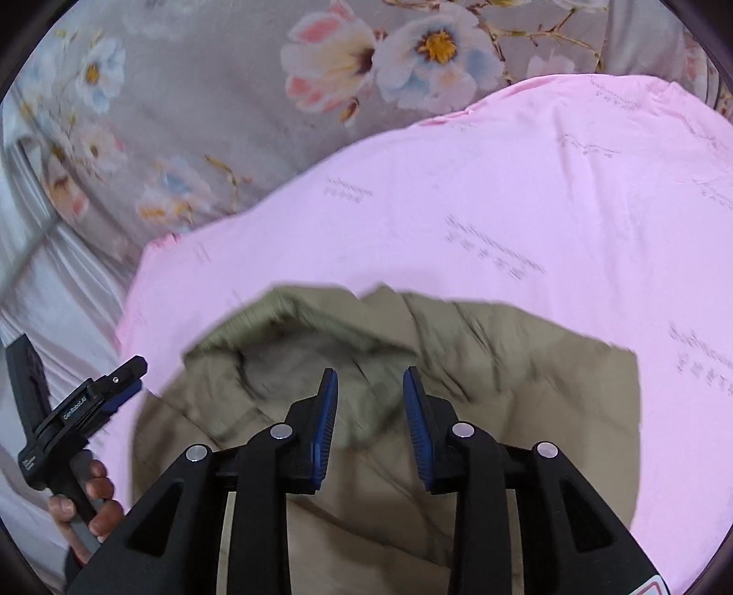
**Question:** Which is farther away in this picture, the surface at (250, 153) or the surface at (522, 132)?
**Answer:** The surface at (250, 153)

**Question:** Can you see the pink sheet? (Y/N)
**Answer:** Y

